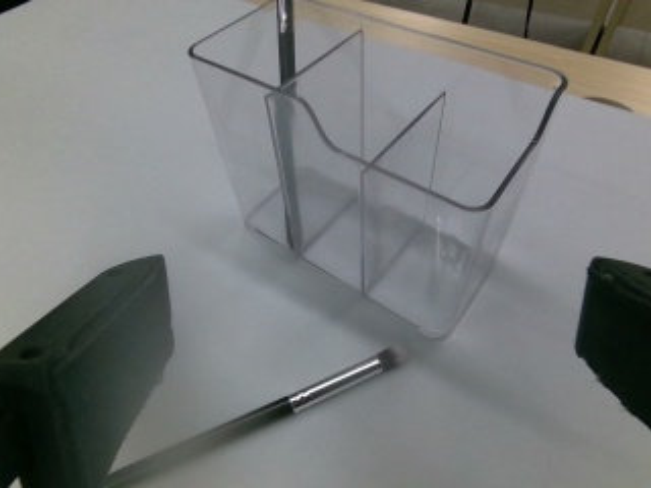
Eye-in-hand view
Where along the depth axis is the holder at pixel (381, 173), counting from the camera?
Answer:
5.6 in
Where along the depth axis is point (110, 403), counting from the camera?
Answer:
2.6 in
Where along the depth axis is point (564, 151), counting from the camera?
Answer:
10.4 in
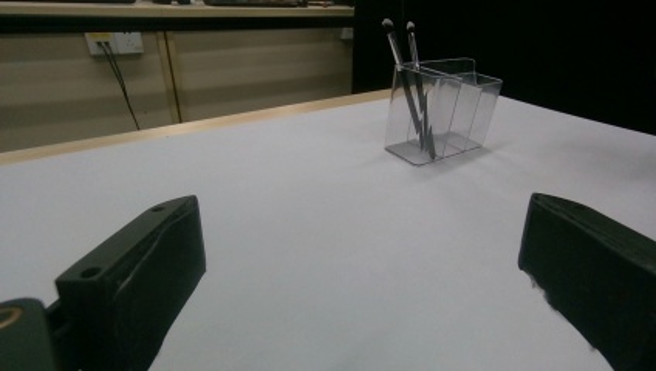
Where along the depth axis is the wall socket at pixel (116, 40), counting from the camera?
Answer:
46.3 in
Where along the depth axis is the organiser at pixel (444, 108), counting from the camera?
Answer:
14.0 in
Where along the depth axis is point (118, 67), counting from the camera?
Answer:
48.2 in
